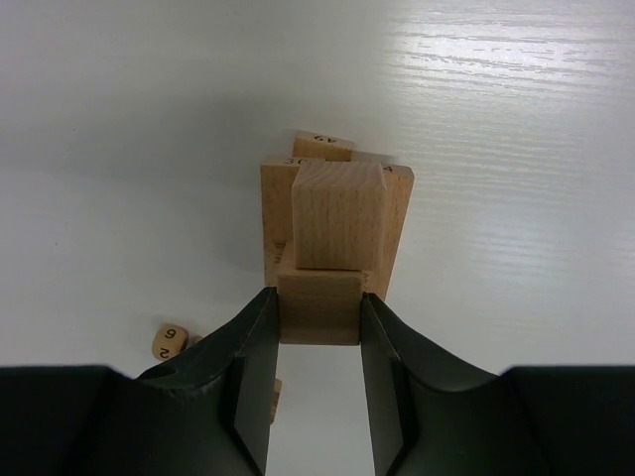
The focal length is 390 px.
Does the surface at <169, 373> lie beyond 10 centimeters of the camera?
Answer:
No
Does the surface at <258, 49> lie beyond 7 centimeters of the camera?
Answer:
Yes
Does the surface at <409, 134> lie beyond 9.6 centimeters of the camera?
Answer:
Yes
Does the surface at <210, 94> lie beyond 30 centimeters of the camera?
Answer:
No
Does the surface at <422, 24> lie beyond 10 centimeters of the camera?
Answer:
Yes
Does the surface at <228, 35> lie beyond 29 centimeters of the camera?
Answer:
No
